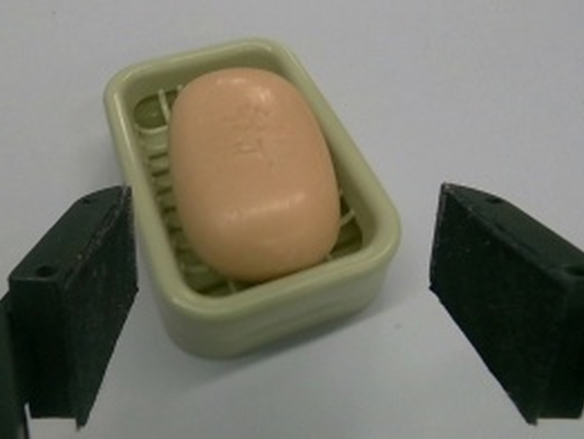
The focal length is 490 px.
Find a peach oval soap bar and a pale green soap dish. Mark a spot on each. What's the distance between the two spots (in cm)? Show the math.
Peach oval soap bar: at (253, 171), depth ≈ 16.0 cm
Pale green soap dish: at (262, 310), depth ≈ 14.8 cm
Gap across the image ≈ 4.3 cm
Depth gap = 16.0 - 14.8 = 1.2 cm
Distance = √(gap across the image² + depth gap²) = √(4.3² + 1.2²) = 4.5 cm
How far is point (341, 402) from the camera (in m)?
0.158
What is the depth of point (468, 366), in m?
0.165
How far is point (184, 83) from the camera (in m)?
0.214
